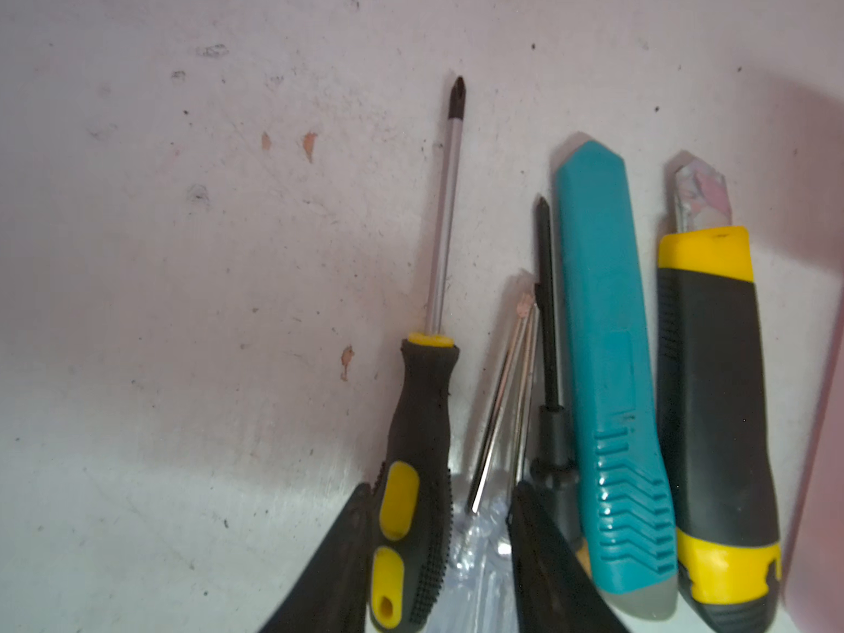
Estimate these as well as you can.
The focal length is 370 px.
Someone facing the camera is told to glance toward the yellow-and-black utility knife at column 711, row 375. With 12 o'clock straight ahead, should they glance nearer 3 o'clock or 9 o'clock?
9 o'clock
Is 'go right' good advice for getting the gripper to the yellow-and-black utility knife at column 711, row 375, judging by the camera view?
yes
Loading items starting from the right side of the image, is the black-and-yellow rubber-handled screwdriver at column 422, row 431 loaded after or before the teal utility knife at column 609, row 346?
after
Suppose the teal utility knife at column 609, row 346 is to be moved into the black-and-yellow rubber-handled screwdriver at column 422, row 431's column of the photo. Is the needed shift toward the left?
yes
